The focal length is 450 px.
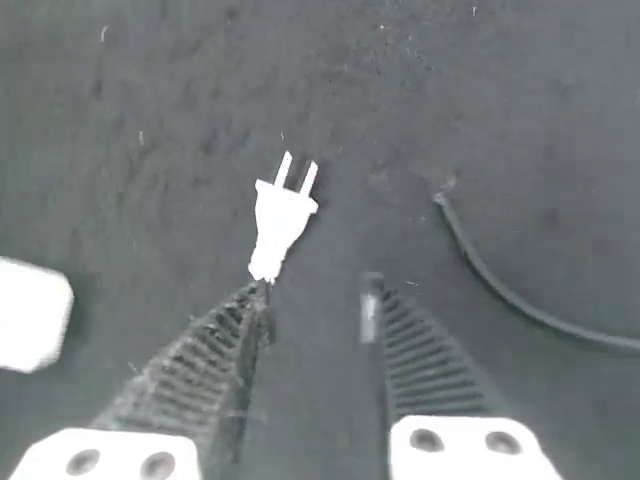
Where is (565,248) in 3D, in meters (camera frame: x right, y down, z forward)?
(0.114, 0.007, 0.208)

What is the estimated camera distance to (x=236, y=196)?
0.634 feet

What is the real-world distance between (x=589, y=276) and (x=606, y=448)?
0.252 feet

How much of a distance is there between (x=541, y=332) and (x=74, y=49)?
0.771ft

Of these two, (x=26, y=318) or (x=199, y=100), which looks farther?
(x=199, y=100)

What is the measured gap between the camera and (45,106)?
0.19 metres

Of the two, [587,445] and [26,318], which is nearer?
[26,318]

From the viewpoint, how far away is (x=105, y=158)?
188 millimetres

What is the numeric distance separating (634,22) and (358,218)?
0.559 ft

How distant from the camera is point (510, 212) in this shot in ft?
0.68

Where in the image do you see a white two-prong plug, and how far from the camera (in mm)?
[281, 221], 194 mm

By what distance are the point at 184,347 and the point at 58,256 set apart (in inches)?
4.50

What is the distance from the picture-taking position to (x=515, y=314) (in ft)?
0.67

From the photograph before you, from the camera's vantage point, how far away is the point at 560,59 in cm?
21.5

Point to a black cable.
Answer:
(500, 294)

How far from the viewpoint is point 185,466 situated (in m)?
0.07

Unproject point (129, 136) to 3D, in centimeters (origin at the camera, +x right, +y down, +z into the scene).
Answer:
(-7.7, -4.0, 19.0)

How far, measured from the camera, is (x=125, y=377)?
0.18m

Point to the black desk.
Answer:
(480, 90)

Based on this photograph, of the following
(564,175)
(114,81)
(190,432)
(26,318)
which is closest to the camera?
(190,432)
